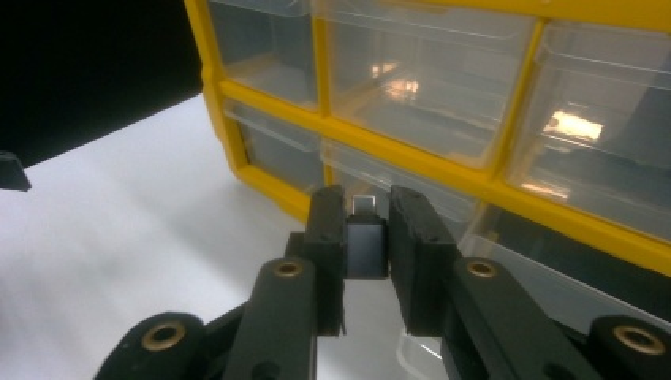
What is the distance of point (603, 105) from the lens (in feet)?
0.452

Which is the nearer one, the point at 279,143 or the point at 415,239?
the point at 415,239

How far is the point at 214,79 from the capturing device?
0.996 ft

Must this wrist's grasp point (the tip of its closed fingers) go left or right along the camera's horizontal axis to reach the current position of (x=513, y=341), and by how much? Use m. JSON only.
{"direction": "right", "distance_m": 0.018}

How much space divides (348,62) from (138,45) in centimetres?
40.4

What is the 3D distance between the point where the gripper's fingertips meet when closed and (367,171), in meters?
0.124

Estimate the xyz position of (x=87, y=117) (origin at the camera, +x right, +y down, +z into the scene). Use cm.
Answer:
(-33.8, -9.8, 46.7)

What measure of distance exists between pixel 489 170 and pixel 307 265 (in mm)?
150

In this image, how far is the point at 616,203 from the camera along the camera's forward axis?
15.3 centimetres

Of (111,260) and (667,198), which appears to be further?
(111,260)

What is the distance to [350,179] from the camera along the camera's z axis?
0.272 meters

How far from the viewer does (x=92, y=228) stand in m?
0.342

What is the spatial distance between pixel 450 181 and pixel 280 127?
0.143 m

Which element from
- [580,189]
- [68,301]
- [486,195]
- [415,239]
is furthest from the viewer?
[68,301]

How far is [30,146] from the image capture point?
0.436 meters

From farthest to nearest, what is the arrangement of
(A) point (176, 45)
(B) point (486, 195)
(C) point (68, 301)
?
1. (A) point (176, 45)
2. (C) point (68, 301)
3. (B) point (486, 195)

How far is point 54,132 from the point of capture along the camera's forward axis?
1.466ft

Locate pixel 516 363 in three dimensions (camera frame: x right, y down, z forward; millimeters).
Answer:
(25, 24, 47)

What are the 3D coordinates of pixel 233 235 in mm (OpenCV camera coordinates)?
(-96, 43, 327)

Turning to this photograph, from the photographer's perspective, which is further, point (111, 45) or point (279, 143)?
point (111, 45)

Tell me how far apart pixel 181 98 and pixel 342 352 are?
0.474 meters

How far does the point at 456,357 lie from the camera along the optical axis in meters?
0.068

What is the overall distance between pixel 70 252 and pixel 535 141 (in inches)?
15.24

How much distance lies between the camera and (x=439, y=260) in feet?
0.240

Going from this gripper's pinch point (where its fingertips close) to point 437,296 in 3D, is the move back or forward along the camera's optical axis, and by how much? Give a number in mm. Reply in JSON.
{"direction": "back", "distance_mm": 37}

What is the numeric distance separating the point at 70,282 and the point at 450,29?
34.9cm

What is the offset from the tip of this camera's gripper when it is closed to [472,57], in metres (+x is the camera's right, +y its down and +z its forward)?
(0.057, -0.070, 0.052)
